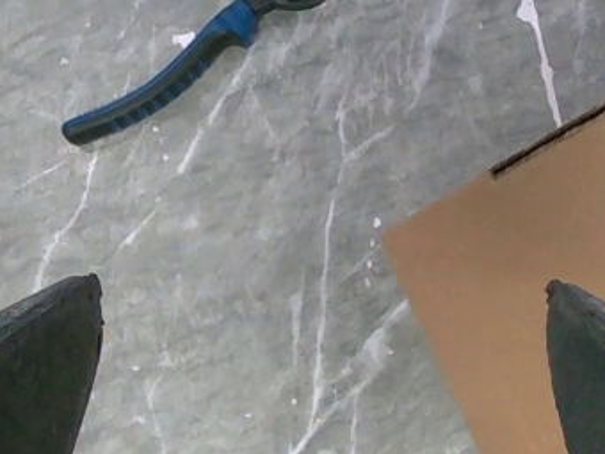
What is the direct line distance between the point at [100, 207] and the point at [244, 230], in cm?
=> 7.4
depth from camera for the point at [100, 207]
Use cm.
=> 39.2
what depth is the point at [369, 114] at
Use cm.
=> 38.8
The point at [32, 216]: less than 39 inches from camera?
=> yep
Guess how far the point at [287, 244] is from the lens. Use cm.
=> 38.3
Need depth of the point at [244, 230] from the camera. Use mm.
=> 385
